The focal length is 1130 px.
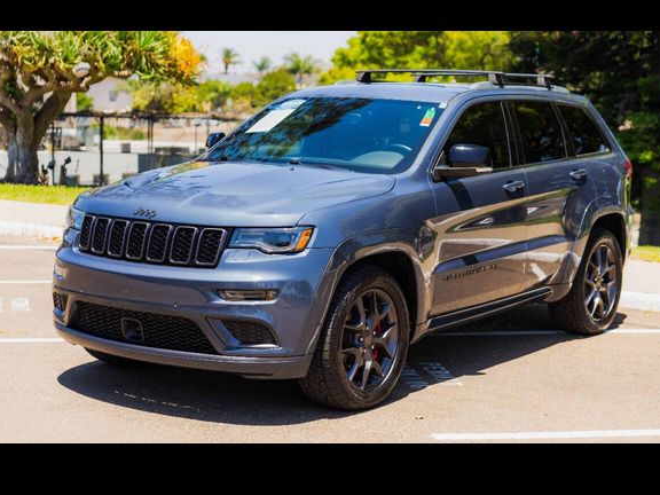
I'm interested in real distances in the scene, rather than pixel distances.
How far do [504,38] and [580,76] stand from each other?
901 inches

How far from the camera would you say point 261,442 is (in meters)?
5.65

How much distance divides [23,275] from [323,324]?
5.83 m

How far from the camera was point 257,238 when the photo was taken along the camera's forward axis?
19.2ft

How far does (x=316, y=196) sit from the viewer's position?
6.15 m

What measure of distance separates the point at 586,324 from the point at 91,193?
13.6 ft

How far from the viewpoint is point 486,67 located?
5531 cm

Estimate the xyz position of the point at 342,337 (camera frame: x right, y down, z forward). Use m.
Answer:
(0.07, 0.49, 6.14)

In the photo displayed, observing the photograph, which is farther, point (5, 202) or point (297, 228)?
point (5, 202)

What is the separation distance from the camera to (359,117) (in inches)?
288

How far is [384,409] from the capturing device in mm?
6423

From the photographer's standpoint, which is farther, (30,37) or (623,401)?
(30,37)

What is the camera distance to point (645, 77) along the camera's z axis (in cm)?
2735

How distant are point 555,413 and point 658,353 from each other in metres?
2.21

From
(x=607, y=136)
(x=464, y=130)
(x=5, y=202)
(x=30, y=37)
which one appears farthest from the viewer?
(x=30, y=37)

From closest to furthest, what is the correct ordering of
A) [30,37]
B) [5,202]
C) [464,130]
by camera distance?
[464,130], [5,202], [30,37]

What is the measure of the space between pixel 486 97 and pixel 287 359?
2750 mm

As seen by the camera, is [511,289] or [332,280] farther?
[511,289]

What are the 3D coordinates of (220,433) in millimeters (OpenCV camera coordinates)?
(-564, 959, 5805)

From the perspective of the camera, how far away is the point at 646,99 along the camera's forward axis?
2639cm

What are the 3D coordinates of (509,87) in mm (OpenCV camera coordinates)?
(1301, -1159, 8156)

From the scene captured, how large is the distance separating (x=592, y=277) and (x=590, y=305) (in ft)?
0.71

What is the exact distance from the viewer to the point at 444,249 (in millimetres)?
6873
